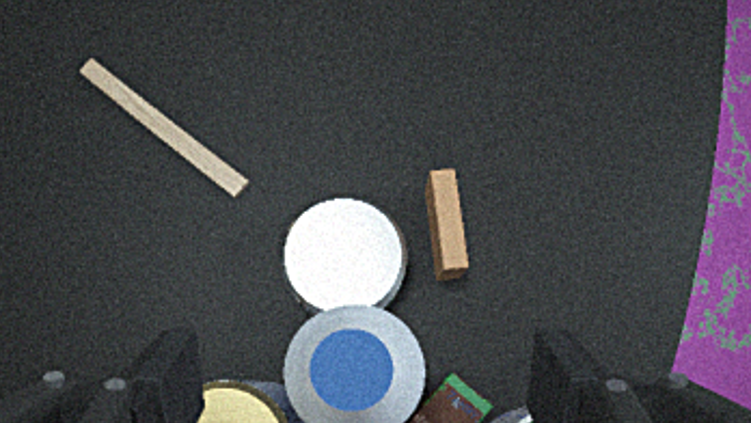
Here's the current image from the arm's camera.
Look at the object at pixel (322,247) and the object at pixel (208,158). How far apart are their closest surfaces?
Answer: 54 millimetres.
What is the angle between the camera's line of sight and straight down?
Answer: 17 deg.
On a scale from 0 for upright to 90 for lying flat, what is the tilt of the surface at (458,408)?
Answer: 90 deg.
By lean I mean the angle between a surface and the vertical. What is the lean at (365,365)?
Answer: 90 deg.
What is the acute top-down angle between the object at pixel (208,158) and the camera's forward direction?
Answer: 57 deg.
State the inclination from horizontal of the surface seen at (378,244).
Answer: 0 deg.
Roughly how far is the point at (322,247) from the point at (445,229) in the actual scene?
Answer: 82 millimetres.
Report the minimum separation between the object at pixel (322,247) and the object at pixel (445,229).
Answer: 22 millimetres.
